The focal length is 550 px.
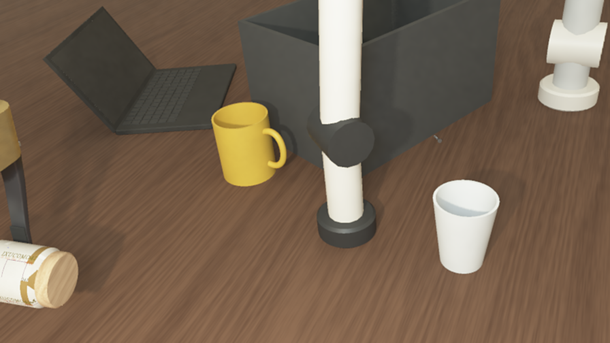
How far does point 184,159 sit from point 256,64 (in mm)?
218

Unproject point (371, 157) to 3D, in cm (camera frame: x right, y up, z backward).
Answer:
(10.8, 2.3, -90.2)

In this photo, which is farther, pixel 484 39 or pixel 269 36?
pixel 484 39

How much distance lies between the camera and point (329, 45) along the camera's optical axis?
24.58 inches

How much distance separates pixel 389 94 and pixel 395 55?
0.063 m

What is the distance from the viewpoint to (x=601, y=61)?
1.167 meters

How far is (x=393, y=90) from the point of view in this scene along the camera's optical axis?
873 millimetres

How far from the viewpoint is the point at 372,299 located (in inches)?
26.98

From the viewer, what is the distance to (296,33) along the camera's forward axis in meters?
1.026

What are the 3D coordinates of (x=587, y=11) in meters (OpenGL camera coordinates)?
(0.474, 0.269, -0.927)

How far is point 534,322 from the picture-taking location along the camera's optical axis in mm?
631

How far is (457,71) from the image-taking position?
966 mm

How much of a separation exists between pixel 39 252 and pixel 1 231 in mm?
342

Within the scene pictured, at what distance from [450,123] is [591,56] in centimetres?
25.9

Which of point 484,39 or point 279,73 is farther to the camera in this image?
point 484,39

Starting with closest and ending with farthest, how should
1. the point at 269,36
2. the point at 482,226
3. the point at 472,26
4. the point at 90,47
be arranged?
the point at 482,226 < the point at 269,36 < the point at 472,26 < the point at 90,47

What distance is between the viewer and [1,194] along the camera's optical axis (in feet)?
3.201

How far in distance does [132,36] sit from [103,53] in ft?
1.505

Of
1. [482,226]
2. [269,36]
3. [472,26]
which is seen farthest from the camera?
[472,26]

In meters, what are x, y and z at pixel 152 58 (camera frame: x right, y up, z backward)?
(-0.400, 0.296, -1.451)

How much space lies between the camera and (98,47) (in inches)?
46.61

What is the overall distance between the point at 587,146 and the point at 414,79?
307mm

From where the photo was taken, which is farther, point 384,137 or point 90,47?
point 90,47
